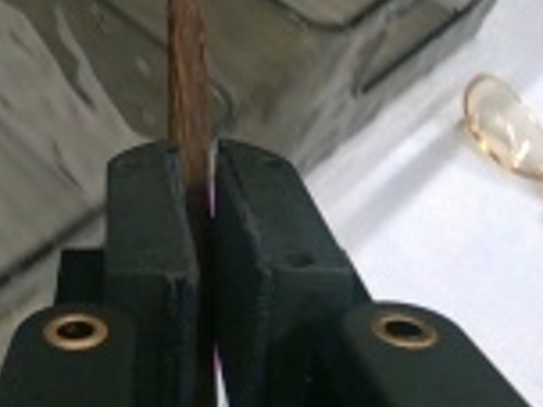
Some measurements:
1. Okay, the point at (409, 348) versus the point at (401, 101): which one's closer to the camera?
The point at (409, 348)
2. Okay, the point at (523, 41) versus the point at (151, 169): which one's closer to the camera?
The point at (151, 169)
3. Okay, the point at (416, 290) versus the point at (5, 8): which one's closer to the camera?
The point at (5, 8)
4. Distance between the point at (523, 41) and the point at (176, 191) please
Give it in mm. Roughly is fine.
283 mm
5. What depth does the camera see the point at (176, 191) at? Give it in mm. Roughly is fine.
95 mm
